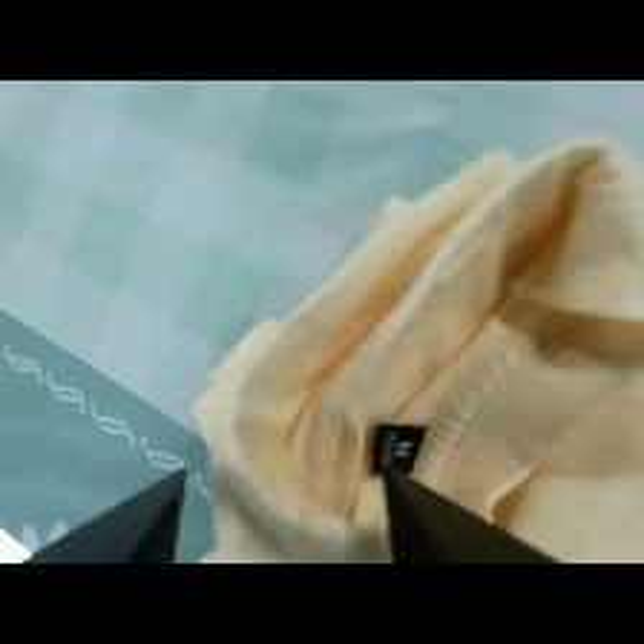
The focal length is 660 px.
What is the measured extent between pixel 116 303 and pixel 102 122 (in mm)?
96

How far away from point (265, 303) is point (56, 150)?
0.521 ft

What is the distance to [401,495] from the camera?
0.577 ft

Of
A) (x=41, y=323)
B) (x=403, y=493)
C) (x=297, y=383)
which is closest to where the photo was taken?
(x=403, y=493)

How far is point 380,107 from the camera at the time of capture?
0.266 meters

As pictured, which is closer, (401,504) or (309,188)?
(401,504)

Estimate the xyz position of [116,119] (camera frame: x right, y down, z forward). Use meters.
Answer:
(-0.083, -0.121, 0.335)

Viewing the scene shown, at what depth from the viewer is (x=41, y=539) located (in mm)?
335

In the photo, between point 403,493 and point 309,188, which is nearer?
point 403,493

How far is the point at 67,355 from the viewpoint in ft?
1.113

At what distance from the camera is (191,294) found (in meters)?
0.305

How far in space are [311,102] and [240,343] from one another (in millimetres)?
108

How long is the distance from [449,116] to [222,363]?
0.451ft

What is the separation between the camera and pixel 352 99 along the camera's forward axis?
272 mm

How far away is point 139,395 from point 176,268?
6.3cm

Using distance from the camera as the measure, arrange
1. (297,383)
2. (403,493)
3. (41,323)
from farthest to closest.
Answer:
1. (41,323)
2. (297,383)
3. (403,493)

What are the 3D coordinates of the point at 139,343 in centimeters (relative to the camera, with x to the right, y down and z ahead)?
(-6.8, -0.7, 31.8)

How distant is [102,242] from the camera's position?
334 millimetres

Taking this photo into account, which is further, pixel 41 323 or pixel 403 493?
pixel 41 323

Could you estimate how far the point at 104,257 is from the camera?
0.332 m

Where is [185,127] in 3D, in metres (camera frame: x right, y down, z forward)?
(-0.045, -0.109, 0.313)

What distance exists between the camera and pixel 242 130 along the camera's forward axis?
297mm
